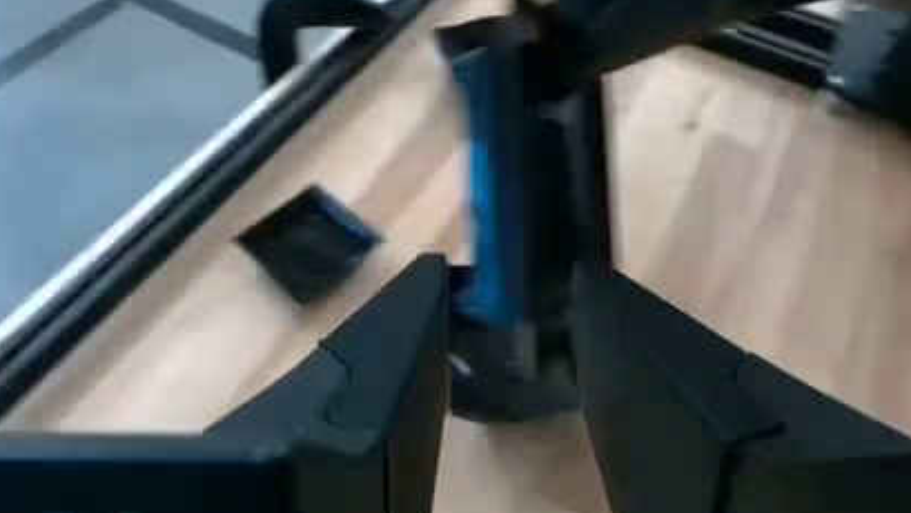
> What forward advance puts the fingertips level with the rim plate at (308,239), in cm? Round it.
29 centimetres
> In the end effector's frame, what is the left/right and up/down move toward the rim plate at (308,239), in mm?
left by 98 millimetres / down by 128 millimetres
